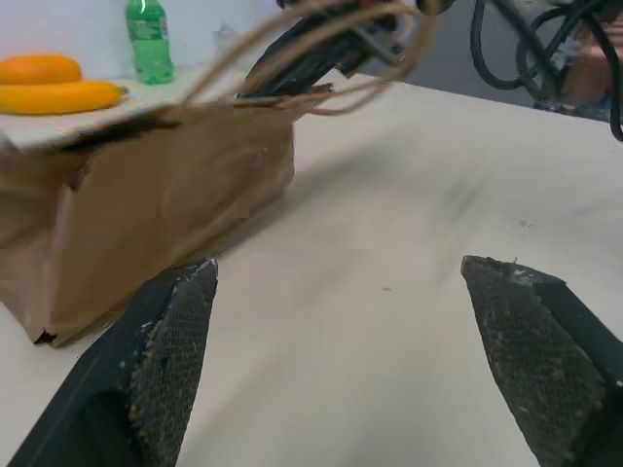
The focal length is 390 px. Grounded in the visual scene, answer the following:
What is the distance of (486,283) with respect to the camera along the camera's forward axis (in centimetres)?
9.0

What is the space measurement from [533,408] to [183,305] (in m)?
0.07

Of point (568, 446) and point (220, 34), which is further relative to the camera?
point (220, 34)

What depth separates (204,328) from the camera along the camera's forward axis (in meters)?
0.09

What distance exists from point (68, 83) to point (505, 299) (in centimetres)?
68.0

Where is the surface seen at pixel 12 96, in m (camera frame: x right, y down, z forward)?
(-0.388, -0.180, 0.486)

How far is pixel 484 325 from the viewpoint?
0.303 feet

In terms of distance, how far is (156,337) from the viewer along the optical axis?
0.213 feet

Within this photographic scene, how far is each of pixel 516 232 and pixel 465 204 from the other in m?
0.05

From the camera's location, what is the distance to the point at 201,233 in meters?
0.25

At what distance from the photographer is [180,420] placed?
0.07m

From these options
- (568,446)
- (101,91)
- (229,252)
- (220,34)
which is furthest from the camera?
(220,34)

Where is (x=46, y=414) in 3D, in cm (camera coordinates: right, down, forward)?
(-4.0, 2.7, 5.6)

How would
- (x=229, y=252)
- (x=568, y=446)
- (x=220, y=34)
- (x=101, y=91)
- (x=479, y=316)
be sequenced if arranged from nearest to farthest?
(x=568, y=446)
(x=479, y=316)
(x=229, y=252)
(x=101, y=91)
(x=220, y=34)

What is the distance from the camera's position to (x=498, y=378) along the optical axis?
0.09 m

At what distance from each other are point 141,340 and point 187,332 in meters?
0.02

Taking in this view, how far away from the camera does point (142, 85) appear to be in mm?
650

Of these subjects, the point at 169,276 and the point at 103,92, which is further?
the point at 103,92

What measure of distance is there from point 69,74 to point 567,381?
702 mm

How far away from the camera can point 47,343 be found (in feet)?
0.63

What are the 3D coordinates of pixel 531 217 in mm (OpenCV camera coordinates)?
(186, -16, 324)

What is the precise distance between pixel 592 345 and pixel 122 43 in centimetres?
79.4

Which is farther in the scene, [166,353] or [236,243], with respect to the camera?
[236,243]
